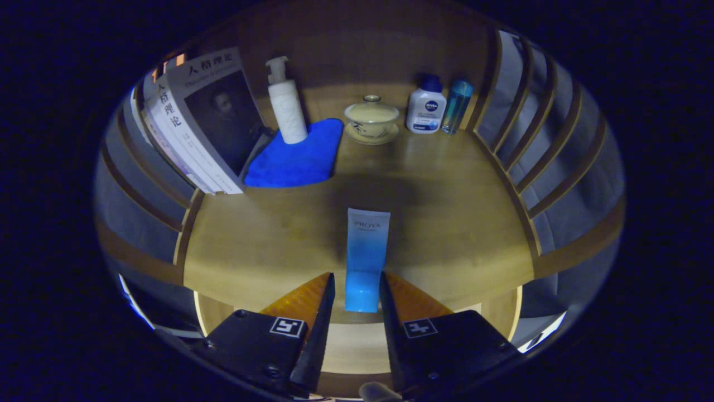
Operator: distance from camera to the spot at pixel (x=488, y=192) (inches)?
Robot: 8.9 in
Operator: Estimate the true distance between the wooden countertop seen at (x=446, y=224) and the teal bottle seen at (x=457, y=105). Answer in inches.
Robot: 9.6 in
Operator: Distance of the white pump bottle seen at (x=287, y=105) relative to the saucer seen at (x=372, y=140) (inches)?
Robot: 5.8 in
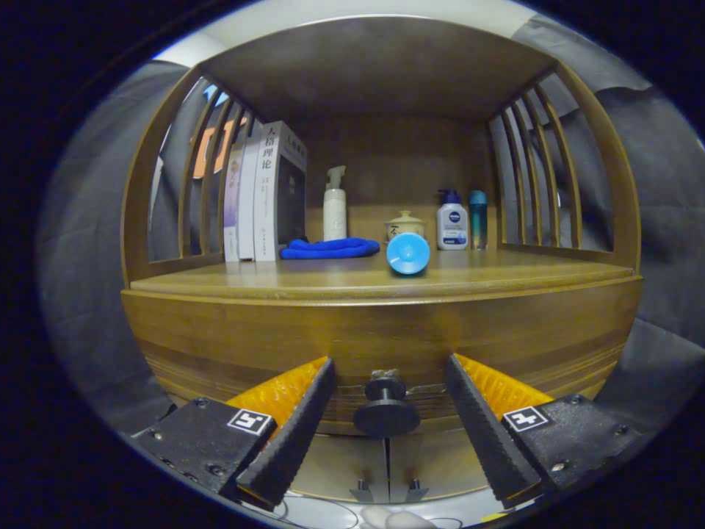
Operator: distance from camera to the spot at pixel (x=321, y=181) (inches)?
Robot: 20.5 in
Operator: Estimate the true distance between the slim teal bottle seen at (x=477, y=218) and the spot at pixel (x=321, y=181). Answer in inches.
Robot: 14.6 in
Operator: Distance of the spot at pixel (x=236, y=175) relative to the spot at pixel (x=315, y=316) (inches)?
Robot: 14.4 in
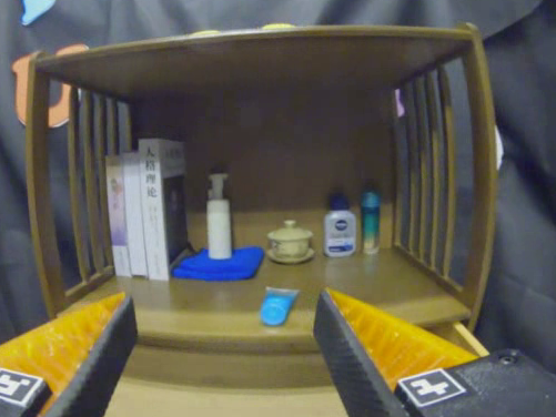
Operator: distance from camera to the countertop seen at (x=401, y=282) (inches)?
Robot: 21.2 in
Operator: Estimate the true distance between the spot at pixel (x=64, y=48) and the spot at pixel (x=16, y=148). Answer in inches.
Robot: 16.9 in
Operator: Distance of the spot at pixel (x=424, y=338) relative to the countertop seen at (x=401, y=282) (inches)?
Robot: 18.1 in
